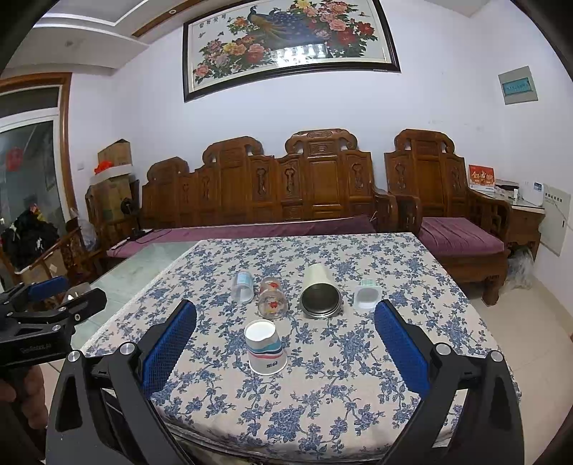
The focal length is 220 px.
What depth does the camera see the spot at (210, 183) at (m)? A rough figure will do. 1.7
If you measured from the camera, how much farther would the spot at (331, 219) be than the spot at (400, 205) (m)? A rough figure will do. 0.5
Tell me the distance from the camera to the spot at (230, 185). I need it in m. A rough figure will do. 1.7
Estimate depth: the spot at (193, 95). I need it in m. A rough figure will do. 1.5
